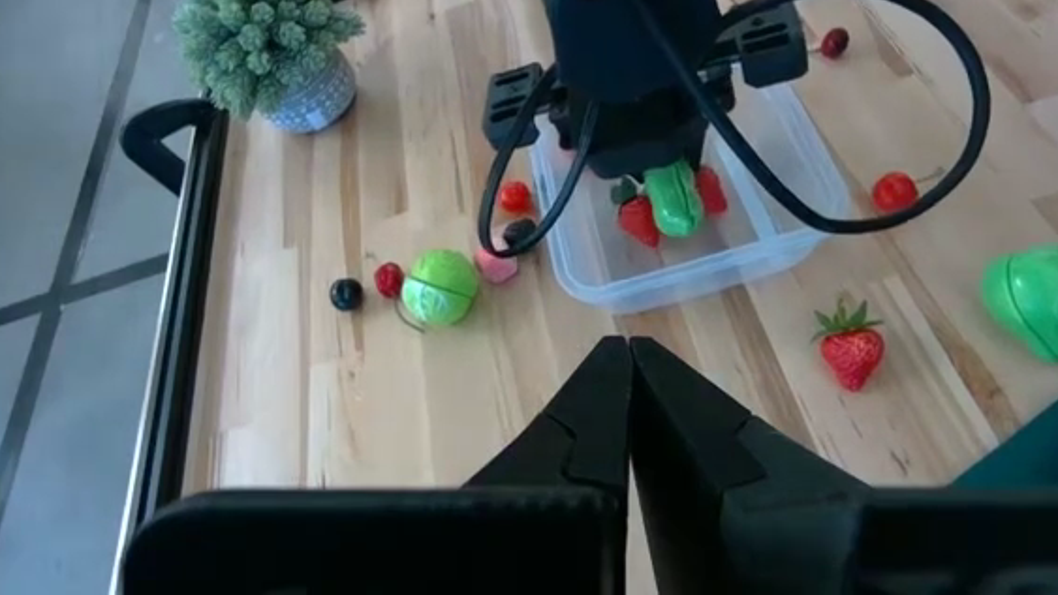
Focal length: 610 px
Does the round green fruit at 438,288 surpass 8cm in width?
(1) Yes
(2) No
(2) No
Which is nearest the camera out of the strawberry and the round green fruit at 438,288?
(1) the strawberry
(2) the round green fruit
(1) the strawberry
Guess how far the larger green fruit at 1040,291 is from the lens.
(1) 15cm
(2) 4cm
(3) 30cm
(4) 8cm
(3) 30cm
